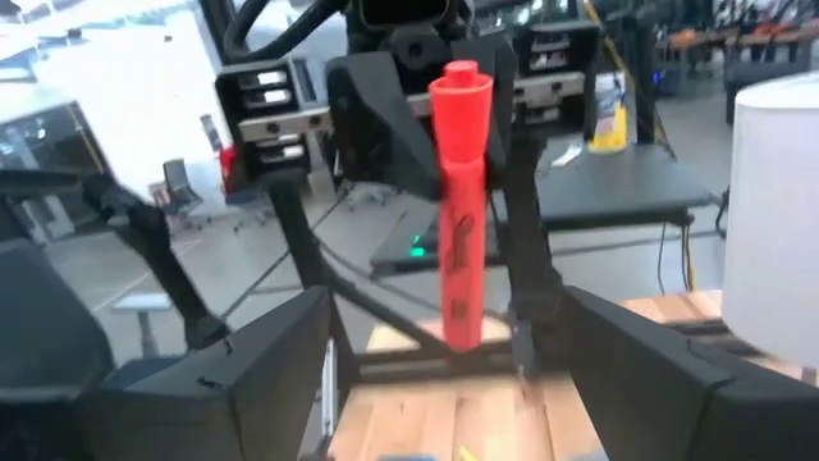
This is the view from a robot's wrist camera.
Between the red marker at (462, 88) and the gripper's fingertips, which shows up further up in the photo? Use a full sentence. The red marker at (462, 88) is further up in the photo.
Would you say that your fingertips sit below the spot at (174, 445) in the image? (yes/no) No.
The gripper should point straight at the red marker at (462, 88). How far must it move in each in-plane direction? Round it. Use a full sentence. In its own frame, the gripper should go toward the red marker by 1 cm right and 5 cm up.
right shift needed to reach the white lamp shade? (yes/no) Yes
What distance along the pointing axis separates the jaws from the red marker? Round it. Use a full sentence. The red marker lies ahead of the gripper tips, along the gripper axis, by 4 cm.
